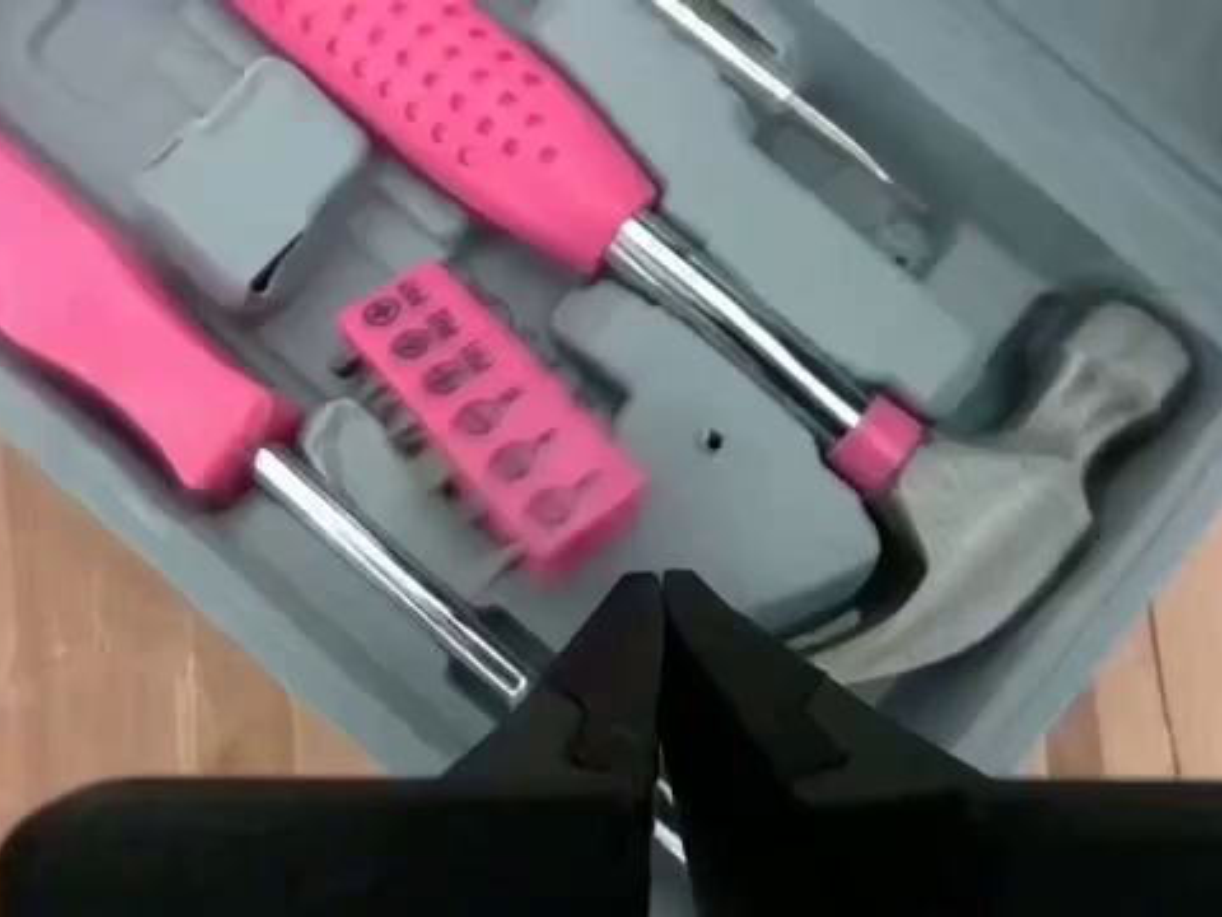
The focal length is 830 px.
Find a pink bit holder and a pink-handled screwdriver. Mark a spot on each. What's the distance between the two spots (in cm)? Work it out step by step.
Pink bit holder: pixel (490, 429), depth ≈ 10.8 cm
Pink-handled screwdriver: pixel (469, 128), depth ≈ 11.2 cm
Offset in the image plane ≈ 4.1 cm
Depth offset = 11.2 - 10.8 = 0.4 cm
Distance = √(offset in the image plane² + depth offset²) = √(4.1² + 0.4²) = 4.1 cm
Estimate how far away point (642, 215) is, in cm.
11.7
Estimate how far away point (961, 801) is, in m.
0.037
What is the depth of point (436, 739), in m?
0.107
